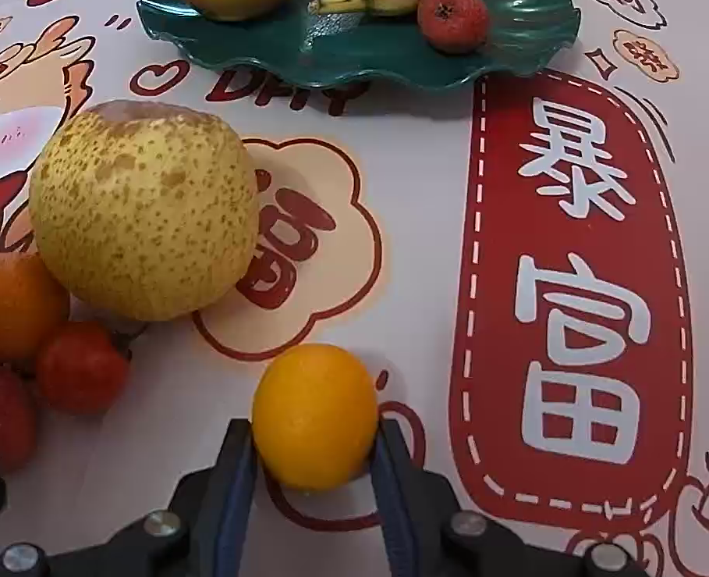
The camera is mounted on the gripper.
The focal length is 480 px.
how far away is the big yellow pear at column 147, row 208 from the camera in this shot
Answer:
Approximately 100 millimeters.
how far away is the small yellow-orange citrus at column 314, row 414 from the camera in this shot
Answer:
Approximately 105 millimeters.
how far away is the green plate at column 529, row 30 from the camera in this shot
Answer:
Approximately 201 millimeters.
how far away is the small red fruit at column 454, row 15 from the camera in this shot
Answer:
Approximately 186 millimeters.
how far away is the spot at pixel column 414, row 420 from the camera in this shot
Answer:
Approximately 131 millimeters.
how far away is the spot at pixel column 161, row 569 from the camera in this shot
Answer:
Approximately 65 millimeters.
